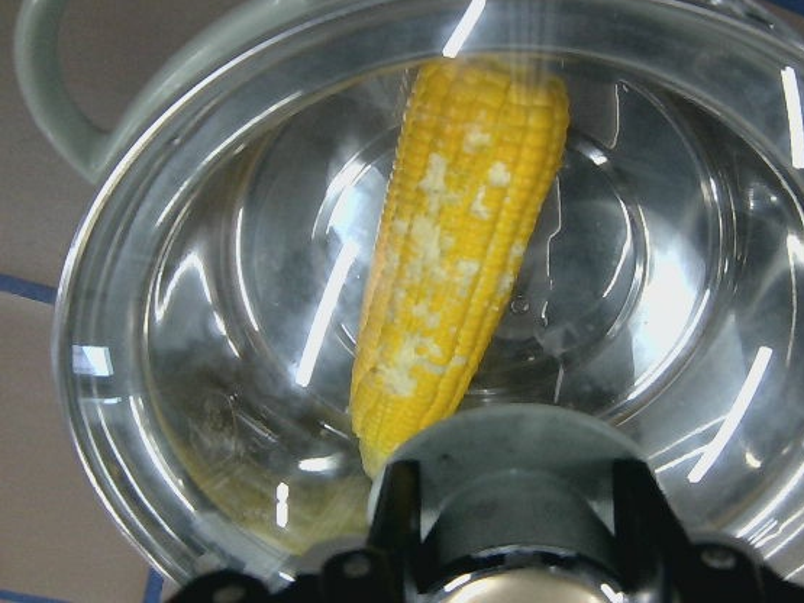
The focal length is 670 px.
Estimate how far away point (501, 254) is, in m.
0.209
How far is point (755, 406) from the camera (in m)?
0.235
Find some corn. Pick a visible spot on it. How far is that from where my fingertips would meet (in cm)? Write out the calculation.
Where the fingertips would meet: pixel (517, 502), depth ≈ 16.0 cm
Corn: pixel (484, 125), depth ≈ 18.9 cm
Ahead = object depth − fingertip depth = 18.9 − 16.0 = 2.9 cm
Right of the fingertips ≈ -0.7 cm
Down from the fingertips ≈ -9.5 cm
Distance = √(ahead² + right² + down²) = √(2.9² + (-0.7)² + (-9.5)²) = 10.0 cm
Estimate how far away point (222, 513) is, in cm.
22.5
